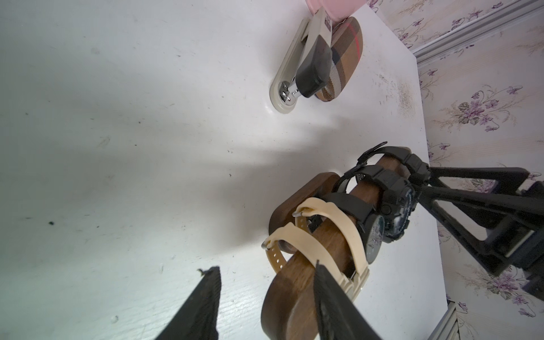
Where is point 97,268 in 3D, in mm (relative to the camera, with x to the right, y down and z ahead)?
(-112, 62, 124)

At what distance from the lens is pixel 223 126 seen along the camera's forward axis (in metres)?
0.187

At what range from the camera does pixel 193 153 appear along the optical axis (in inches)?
6.61

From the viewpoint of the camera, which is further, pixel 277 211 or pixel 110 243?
pixel 277 211

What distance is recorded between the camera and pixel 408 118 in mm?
505

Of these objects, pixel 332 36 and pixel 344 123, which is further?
pixel 344 123

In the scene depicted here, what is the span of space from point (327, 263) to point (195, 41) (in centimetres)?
20.8

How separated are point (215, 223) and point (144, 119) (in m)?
0.099

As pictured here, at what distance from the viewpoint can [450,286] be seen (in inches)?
22.90

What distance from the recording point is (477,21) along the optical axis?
1.739 feet

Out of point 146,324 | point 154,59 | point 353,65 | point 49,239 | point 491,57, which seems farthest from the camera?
point 491,57

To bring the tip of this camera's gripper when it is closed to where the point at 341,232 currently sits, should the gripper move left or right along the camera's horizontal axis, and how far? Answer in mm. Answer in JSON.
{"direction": "right", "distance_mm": 52}

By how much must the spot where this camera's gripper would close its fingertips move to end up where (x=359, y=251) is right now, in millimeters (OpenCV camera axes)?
(66, 7, 44)

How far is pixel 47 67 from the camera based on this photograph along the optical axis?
12.0 cm

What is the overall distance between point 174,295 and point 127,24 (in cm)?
20.2

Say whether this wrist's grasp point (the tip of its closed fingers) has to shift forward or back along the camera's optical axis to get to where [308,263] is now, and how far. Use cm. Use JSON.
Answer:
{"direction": "forward", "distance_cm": 2.4}

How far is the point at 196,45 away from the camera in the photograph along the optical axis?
18.0 centimetres

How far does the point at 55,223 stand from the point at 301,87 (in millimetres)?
213

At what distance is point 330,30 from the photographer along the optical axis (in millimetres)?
245

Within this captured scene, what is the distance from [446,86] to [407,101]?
22.3cm

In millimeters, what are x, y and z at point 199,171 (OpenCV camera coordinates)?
(-62, 3, 169)

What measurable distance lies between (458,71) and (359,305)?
713 mm

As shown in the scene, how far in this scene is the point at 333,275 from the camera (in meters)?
0.121

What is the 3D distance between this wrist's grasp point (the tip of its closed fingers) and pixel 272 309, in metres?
0.029

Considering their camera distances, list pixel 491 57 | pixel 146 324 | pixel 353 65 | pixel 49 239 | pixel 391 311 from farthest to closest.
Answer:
pixel 491 57 > pixel 391 311 > pixel 353 65 > pixel 146 324 > pixel 49 239

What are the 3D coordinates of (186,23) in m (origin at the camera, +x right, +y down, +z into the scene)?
(-0.076, -0.125, 0.177)

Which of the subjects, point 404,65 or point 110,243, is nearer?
point 110,243
